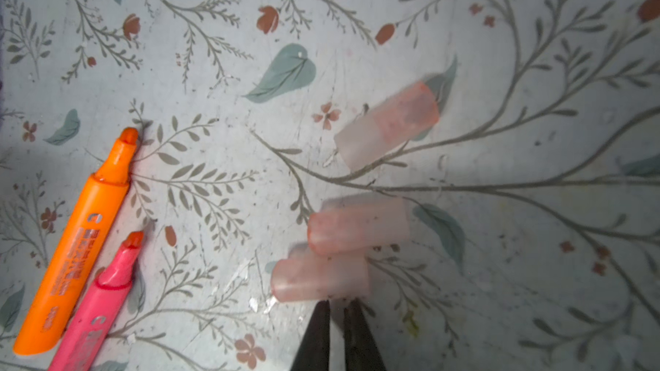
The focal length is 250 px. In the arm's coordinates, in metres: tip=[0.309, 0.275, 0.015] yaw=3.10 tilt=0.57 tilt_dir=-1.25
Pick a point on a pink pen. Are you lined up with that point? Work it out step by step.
Pink pen: at (95, 314)
Where the gripper would land: (343, 312)
Offset right in the image: about -0.114 m
Offset up in the image: about -0.009 m
Image right, in the arm's axes = (cos(yaw), sin(yaw)) = (cos(3.10), sin(3.10)) = (-0.999, 0.042)
Image up, in the arm's axes = (-sin(yaw), cos(yaw)) = (-0.042, -0.999)
Move = offset right * image right + offset up * image up = -0.114 * (-0.999, 0.042) + (-0.009) * (-0.042, -0.999) = (0.114, 0.004) m
Target = tip + move = (0.309, 0.275) + (0.114, 0.004) = (0.423, 0.279) m
Distance to move = sqrt(0.114^2 + 0.004^2) = 0.114 m
Lined up (within 0.02 m)? 0.114 >= 0.02, so no
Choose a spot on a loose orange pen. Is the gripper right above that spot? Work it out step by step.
Loose orange pen: at (75, 242)
Where the gripper would land: (343, 312)
Offset right in the image: about -0.126 m
Offset up in the image: about 0.021 m
Image right, in the arm's axes = (cos(yaw), sin(yaw)) = (cos(3.10), sin(3.10)) = (-0.999, 0.042)
Image up, in the arm's axes = (-sin(yaw), cos(yaw)) = (-0.042, -0.999)
Move = offset right * image right + offset up * image up = -0.126 * (-0.999, 0.042) + 0.021 * (-0.042, -0.999) = (0.125, -0.026) m
Target = tip + move = (0.309, 0.275) + (0.125, -0.026) = (0.434, 0.249) m
Distance to move = sqrt(0.125^2 + (-0.026)^2) = 0.128 m
Lined up (within 0.02 m)? 0.128 >= 0.02, so no
